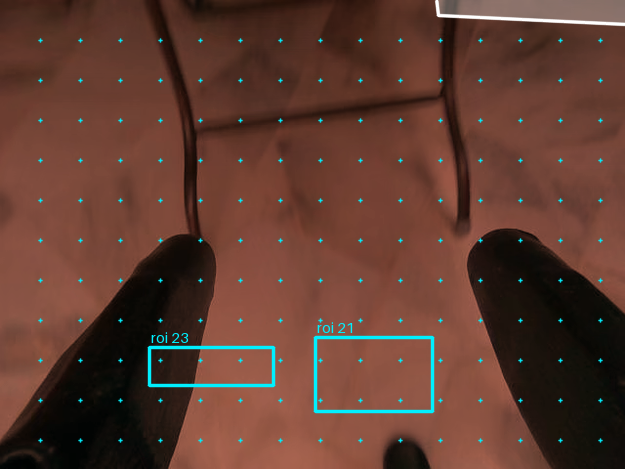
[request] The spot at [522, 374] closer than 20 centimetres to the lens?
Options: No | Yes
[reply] Yes
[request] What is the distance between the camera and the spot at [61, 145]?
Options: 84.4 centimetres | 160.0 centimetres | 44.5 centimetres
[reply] 84.4 centimetres
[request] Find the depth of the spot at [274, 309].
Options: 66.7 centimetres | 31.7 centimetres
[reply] 66.7 centimetres
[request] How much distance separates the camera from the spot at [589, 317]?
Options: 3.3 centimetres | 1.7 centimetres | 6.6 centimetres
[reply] 6.6 centimetres
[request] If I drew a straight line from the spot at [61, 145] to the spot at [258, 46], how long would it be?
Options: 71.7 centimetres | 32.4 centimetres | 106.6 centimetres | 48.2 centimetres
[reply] 48.2 centimetres
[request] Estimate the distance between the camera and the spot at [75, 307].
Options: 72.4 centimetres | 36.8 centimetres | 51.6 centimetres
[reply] 72.4 centimetres
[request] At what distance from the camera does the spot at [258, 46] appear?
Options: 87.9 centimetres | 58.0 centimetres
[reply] 87.9 centimetres
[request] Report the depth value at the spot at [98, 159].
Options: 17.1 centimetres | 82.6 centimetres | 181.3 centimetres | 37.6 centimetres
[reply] 82.6 centimetres
